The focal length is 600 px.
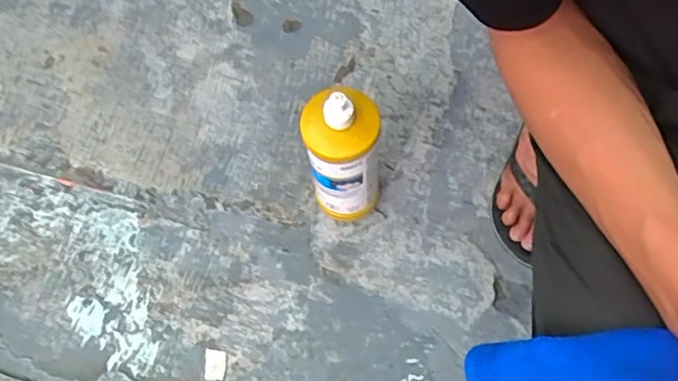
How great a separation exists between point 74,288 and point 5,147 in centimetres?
24.4

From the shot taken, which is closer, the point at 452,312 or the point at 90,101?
the point at 452,312

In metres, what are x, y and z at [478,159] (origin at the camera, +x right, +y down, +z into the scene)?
(0.191, -0.043, 0.826)

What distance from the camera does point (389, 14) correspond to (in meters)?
0.910

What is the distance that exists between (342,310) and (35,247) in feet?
1.367

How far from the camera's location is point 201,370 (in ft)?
2.402

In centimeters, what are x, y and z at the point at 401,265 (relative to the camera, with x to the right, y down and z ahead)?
(8.1, 9.6, 77.3)

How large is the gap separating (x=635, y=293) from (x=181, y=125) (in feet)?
2.066

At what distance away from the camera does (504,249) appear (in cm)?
77.7

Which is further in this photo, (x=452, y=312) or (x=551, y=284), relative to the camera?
(x=452, y=312)

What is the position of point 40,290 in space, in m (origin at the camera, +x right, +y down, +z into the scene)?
(-0.382, 0.128, 0.772)

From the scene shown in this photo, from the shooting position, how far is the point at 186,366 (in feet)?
2.407

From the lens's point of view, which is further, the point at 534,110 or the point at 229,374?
the point at 229,374

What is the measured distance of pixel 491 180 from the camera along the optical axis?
2.681 ft

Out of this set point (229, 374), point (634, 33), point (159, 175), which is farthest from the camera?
point (159, 175)

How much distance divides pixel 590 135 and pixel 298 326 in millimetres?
442

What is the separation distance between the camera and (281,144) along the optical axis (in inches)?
33.23

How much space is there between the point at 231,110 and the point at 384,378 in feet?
1.393

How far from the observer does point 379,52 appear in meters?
0.888

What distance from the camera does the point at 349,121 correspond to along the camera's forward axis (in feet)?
1.983

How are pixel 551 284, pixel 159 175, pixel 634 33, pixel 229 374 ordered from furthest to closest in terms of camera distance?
pixel 159 175, pixel 229 374, pixel 551 284, pixel 634 33

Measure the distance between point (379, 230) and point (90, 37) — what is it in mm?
527

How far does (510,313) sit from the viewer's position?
74.4 cm
